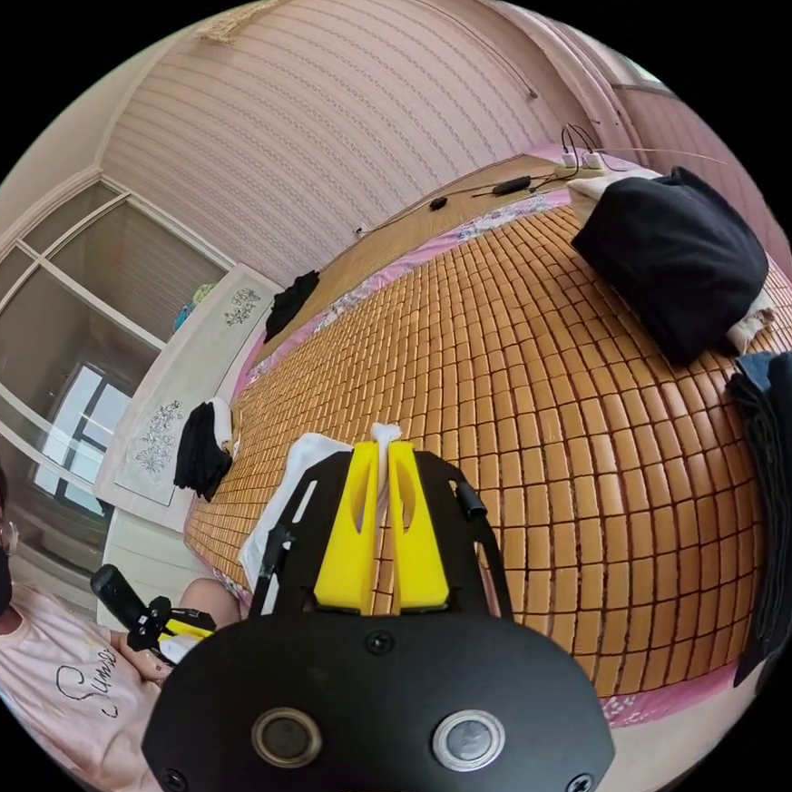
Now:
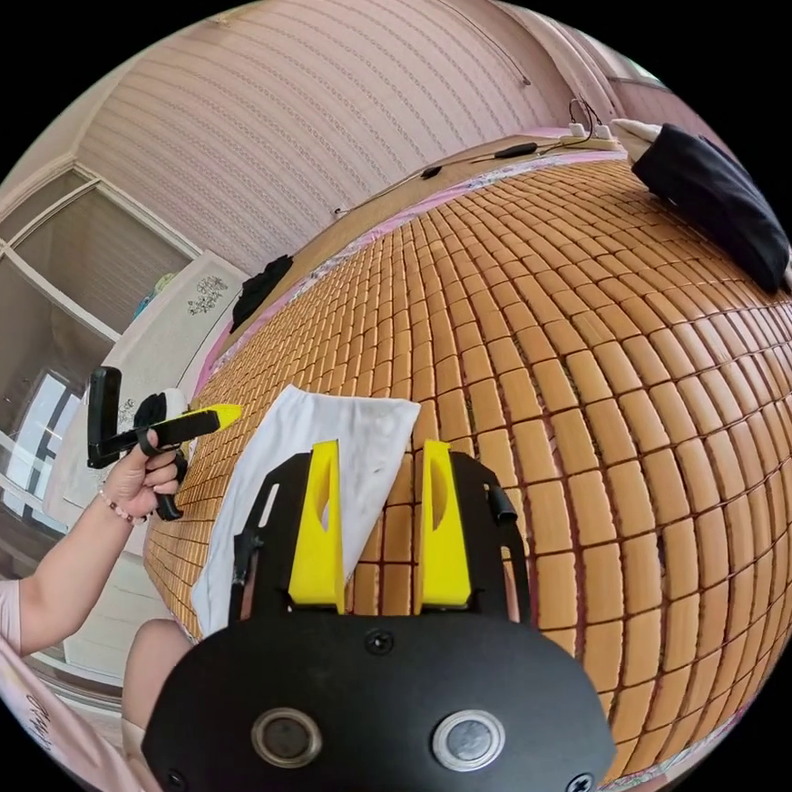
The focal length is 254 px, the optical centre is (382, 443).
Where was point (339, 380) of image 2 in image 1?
[341, 420]
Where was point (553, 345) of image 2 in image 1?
[442, 423]
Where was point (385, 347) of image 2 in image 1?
[368, 403]
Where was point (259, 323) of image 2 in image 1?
[290, 344]
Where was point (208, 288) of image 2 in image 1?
[242, 299]
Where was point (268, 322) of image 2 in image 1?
[297, 347]
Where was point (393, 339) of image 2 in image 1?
[373, 398]
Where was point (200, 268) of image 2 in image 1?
[234, 280]
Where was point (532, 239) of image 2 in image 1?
[472, 324]
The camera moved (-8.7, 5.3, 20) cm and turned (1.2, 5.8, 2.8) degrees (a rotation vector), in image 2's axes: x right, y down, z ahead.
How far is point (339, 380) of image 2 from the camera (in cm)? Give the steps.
In image 1: (341, 420)
Lens distortion: small
Without the rotation = (341, 420) rotated by (-1.2, -5.8, -2.8) degrees = (313, 428)
Parallax in y = 428 - 380 = 48 px
Pixels from centre = 428 - 443 = -15 px
Depth = (focal length * move down - pixels from centre * move ahead) / parallax = (254 * 5.3 - (-15) * 20) / 48 = (1346.2 - (-300)) / 48 = 1646.2 / 48 = 34.3 cm
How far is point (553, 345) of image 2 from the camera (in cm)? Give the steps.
In image 1: (442, 423)
Lens distortion: too large to triangulate
Depth: about 16.6 cm
